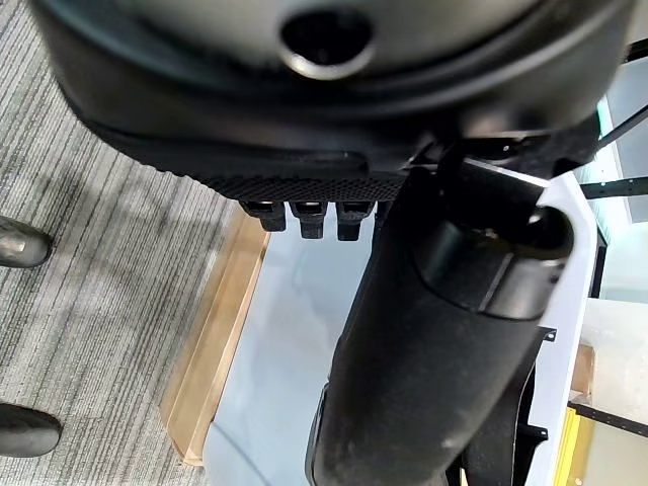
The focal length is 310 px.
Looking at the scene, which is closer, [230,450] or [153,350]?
[230,450]

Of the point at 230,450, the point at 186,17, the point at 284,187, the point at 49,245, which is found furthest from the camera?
the point at 49,245

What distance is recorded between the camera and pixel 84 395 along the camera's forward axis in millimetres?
472

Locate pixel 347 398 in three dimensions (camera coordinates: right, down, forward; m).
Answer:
(0.002, 0.030, 0.065)

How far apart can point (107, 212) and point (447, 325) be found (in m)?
0.568

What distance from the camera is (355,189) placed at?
0.325ft

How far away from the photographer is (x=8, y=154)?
409mm

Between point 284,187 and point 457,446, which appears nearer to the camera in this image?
point 457,446

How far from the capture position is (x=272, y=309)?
389 mm

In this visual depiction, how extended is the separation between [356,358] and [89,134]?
0.580 m

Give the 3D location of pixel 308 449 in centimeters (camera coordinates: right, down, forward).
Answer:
(-0.9, 5.4, 8.5)

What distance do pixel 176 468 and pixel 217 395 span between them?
0.250 m

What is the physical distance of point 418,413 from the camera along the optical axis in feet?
0.198

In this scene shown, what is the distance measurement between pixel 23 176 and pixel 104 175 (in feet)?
0.307

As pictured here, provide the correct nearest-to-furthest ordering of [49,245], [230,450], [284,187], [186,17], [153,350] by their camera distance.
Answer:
[186,17] → [284,187] → [230,450] → [49,245] → [153,350]

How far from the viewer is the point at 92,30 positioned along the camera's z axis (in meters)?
0.048

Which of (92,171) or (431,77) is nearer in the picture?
(431,77)

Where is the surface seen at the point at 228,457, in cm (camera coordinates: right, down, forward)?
(-13.0, 23.5, 36.0)

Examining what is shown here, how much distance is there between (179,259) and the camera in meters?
0.531

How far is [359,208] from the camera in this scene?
15.2cm

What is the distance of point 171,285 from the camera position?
1.727ft

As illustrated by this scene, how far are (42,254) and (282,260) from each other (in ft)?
1.129

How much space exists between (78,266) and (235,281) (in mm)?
230
